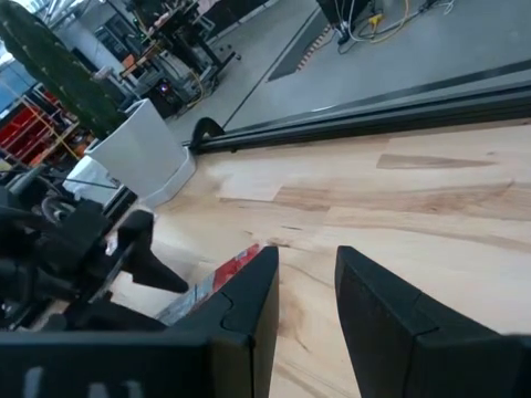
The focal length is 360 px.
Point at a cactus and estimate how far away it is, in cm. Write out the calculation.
Position in the image: (34, 45)
Endpoints: (38, 79), (68, 51)
Size in pixels = √((68 - 38)² + (79 - 51)²) = 41 px
Physical size ≈ 5.8 cm
Depth = focal length · physical size / size in pixels = 360 · 5.8 / 41 = 50.9 cm
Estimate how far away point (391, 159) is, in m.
0.334
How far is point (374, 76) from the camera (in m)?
2.502
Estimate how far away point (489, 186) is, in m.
0.251
